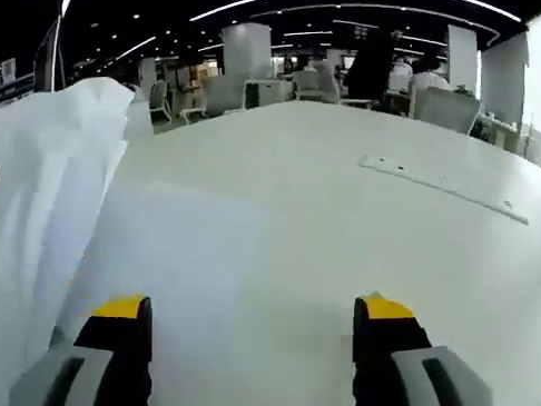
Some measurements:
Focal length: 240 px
Give the 3D distance separating the spot at (x=330, y=204) and the spot at (x=294, y=186). 5.1 cm.
How far from the camera would you say the spot at (x=294, y=186) is? 26.2 cm.
Does the camera see the spot at (x=214, y=281) from a shorter distance than the spot at (x=330, y=323)? (yes/no) No.
The spot at (x=116, y=255) further away than the spot at (x=334, y=107)? (yes/no) No.
What's the distance to the spot at (x=330, y=215) from the camera position? 21.2 cm.
Checking: how far is the spot at (x=330, y=323) from the spot at (x=330, y=215)? 11.1 cm.
the camera and the spot at (x=330, y=204) more than 30 cm apart? (yes/no) No.
